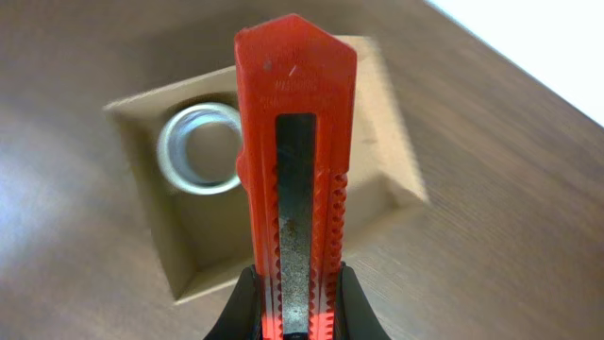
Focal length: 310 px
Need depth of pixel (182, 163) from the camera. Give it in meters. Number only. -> 0.364
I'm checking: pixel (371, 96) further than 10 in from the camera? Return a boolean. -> true
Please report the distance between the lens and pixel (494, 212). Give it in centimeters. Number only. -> 41.5
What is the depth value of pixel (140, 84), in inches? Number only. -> 14.7
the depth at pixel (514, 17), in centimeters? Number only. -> 37.4
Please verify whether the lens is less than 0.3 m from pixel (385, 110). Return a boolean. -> false
